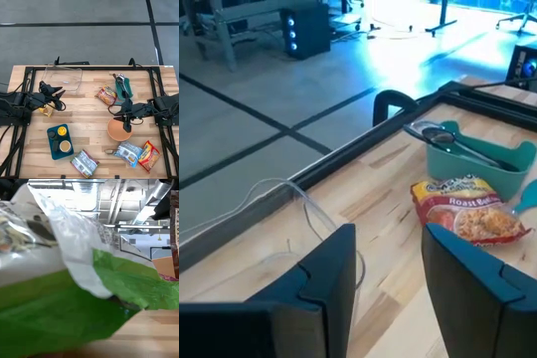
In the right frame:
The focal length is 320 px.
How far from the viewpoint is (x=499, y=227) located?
0.382 metres

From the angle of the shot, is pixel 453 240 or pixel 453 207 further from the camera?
pixel 453 207

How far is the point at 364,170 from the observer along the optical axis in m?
0.536

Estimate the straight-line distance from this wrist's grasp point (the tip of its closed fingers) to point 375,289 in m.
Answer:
0.272

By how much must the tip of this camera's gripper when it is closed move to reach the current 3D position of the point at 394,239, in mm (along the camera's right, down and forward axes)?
(35, 58, 309)

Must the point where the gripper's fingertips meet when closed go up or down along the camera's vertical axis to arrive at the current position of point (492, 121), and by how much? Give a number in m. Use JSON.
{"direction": "up", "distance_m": 0.142}

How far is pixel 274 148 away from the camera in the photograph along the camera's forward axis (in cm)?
223.3

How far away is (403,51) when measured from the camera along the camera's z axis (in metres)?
3.832

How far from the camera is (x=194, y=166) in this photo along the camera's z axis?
6.885ft

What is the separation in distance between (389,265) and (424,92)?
9.036 feet

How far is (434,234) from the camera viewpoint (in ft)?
0.310

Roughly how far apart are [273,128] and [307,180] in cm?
209.1

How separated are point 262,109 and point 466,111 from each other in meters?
2.319

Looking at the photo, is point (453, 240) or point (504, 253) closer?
point (453, 240)

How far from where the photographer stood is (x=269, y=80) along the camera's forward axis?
10.625 ft

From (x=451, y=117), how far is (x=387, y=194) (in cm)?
28.9

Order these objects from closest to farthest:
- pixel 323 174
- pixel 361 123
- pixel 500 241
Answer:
1. pixel 500 241
2. pixel 323 174
3. pixel 361 123

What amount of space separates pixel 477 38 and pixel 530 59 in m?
2.289

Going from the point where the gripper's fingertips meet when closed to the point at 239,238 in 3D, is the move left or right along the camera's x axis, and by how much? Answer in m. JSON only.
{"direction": "left", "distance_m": 0.168}

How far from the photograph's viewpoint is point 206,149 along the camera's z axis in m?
2.256

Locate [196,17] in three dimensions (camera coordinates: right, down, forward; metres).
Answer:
(-1.784, -1.785, 3.573)

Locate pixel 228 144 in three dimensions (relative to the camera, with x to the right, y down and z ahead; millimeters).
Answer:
(-919, -243, 2295)

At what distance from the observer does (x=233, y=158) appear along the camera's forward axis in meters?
2.157

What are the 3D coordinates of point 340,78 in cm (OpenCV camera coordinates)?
(-17.4, -101.8, 326.1)

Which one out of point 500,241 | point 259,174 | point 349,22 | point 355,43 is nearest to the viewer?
point 500,241

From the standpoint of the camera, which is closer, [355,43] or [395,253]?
[395,253]

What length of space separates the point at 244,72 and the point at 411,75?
5.747 ft
